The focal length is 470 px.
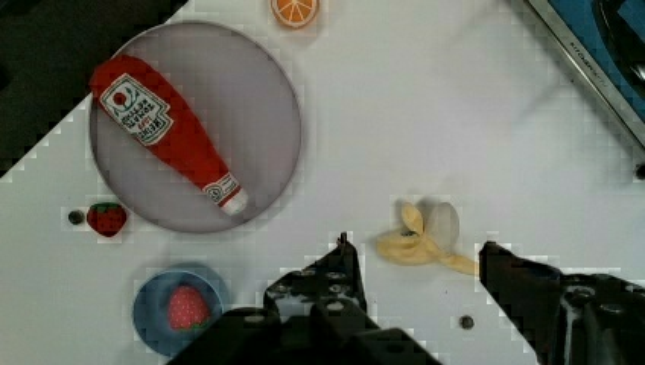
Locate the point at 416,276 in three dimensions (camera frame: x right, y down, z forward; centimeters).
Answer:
(10.4, 12.0, 56.7)

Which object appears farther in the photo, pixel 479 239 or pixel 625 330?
pixel 479 239

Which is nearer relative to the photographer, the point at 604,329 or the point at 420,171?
the point at 604,329

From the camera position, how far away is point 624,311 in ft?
0.362

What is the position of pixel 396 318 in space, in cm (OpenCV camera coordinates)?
(8.0, 17.1, 56.7)

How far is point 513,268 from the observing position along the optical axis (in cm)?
15.0

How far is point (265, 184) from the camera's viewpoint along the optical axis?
0.568 meters

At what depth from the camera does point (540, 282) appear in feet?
0.436

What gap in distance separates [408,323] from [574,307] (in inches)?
18.65

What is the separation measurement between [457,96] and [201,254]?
365 mm

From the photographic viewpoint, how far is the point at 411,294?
56.6 centimetres

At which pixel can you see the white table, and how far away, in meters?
(457, 114), 0.570 meters

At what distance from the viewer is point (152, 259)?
0.571 meters

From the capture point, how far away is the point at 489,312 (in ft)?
1.865

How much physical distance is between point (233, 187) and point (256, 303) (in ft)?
0.473

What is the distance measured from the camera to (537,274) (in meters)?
0.138

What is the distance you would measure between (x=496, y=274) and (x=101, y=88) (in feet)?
1.500
